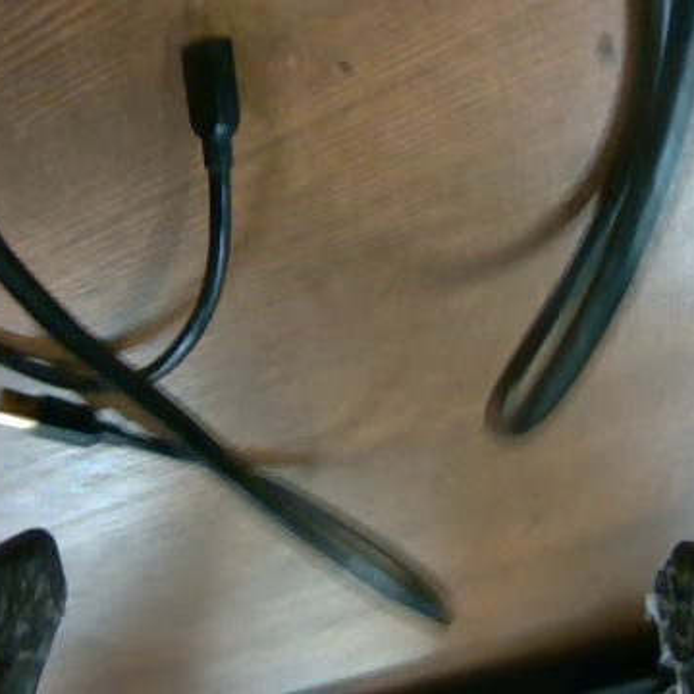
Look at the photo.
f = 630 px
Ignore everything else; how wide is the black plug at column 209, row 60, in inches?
0.5 in
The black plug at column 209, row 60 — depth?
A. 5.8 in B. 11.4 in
A
